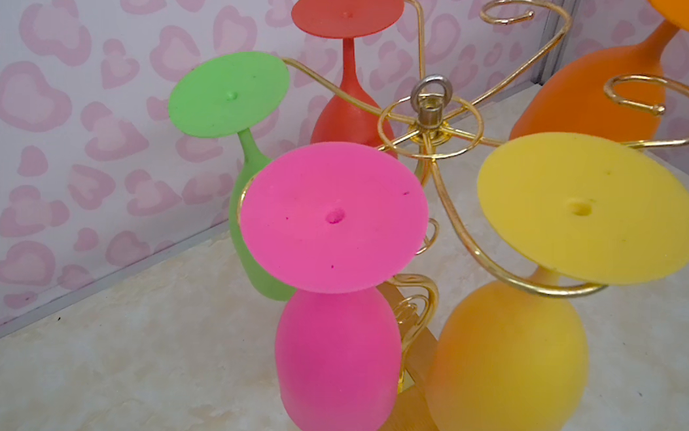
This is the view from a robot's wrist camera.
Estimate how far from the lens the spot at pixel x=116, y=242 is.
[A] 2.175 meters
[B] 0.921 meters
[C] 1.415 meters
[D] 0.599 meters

D

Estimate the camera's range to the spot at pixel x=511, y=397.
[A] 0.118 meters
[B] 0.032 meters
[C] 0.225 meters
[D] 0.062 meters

C

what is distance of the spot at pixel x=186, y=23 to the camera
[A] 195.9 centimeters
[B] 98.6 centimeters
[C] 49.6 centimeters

C

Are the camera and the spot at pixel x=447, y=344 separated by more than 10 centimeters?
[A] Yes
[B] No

A

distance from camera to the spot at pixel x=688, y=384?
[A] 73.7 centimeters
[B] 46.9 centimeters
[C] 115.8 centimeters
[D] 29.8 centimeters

B

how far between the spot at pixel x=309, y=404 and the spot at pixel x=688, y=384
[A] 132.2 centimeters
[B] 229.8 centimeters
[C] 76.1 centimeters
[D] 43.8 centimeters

D

